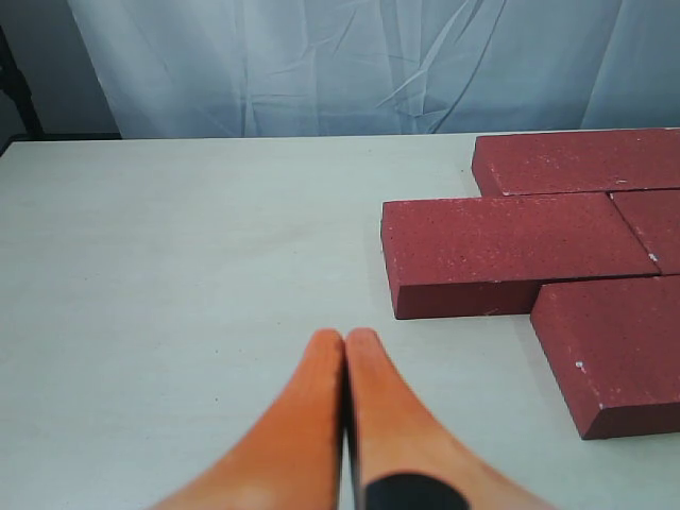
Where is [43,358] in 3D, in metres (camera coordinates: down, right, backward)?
(0.112, -0.261, -0.467)

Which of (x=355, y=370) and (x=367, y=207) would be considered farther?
(x=367, y=207)

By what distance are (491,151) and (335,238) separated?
216mm

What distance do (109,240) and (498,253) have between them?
1.351 feet

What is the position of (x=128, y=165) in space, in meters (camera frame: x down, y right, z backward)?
(-0.086, -0.274, -0.686)

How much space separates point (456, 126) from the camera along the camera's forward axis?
79.1 centimetres

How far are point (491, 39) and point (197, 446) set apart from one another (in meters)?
0.604

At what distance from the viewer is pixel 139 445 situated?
408 mm

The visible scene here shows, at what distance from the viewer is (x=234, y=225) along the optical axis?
1.957 ft

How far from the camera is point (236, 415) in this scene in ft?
1.395

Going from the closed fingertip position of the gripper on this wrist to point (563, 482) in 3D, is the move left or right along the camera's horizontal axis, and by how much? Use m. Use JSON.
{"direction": "right", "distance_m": 0.163}

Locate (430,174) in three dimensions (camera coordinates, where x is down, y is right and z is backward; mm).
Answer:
(-72, 118, -668)

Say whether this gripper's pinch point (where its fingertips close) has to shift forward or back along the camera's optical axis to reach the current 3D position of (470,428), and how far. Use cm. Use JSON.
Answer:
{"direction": "forward", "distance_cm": 29.8}

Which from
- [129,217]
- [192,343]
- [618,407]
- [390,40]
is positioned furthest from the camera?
[390,40]

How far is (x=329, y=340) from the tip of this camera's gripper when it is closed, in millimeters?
15

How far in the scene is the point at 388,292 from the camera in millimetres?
522

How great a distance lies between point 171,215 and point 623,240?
48.0 cm

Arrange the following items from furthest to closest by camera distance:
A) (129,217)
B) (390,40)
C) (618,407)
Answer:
(390,40) > (129,217) > (618,407)

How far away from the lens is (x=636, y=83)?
0.749 metres

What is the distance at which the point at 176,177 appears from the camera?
66.6 centimetres

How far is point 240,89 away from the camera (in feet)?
2.436

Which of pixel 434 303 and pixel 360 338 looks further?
pixel 434 303

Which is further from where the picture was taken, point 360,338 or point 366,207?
point 366,207

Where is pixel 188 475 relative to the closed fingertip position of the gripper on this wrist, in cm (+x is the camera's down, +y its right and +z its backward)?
(14.9, -11.3, -27.2)

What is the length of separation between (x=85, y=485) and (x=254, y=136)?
52.8 centimetres

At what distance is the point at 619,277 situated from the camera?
0.474 m

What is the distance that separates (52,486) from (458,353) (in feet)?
1.103
